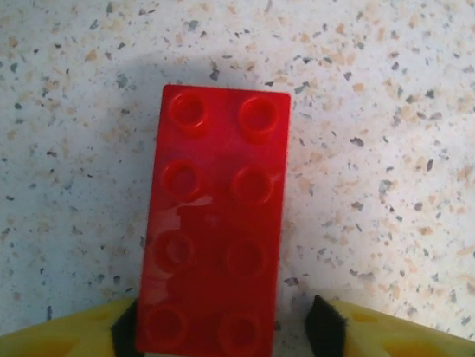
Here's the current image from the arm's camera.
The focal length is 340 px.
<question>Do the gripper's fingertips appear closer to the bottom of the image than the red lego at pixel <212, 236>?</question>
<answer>yes</answer>
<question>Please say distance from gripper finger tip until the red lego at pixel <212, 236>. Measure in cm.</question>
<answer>2.9</answer>
